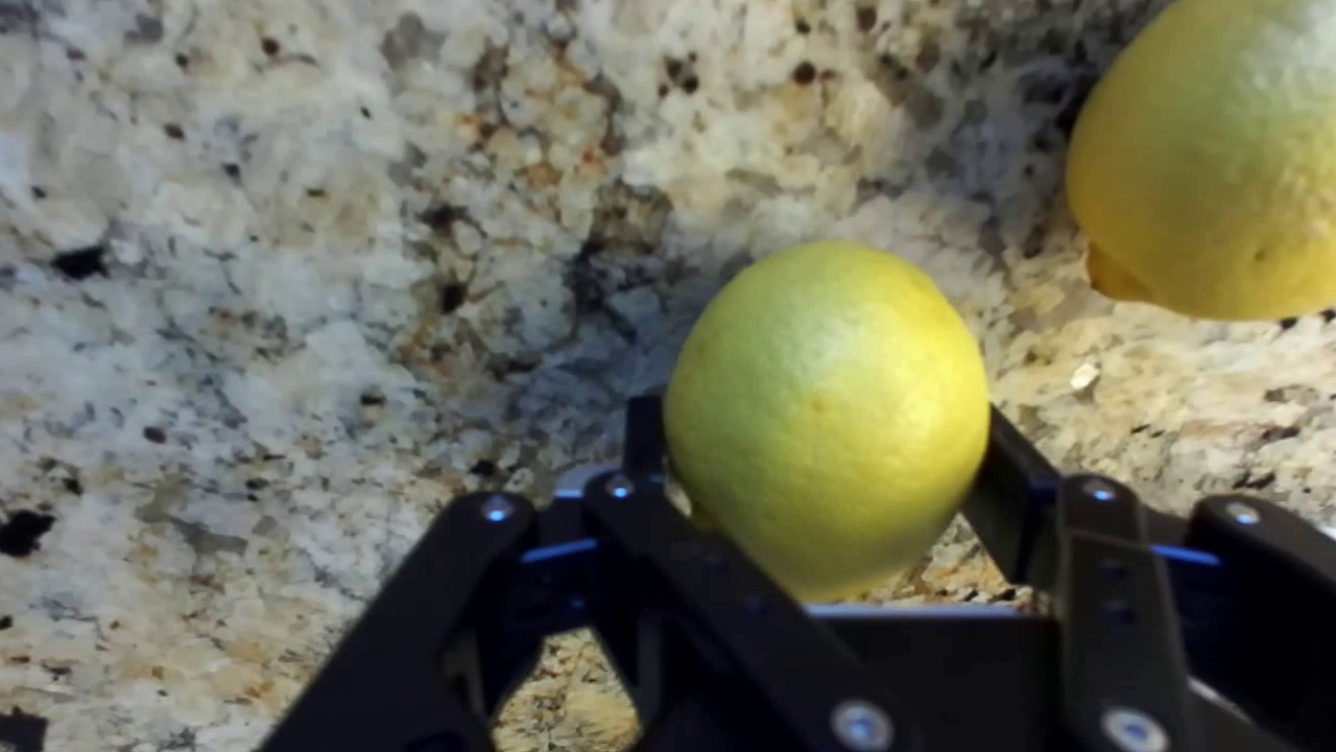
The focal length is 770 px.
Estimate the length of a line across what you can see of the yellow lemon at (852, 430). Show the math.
Actual span ~ 5.9 cm
Endpoints: (705, 309), (954, 515)
Span in pixels = sqrt((954 - 705)**2 + (515 - 309)**2) = 323 px
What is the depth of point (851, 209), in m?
0.16
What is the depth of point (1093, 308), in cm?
18.4
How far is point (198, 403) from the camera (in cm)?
16.9
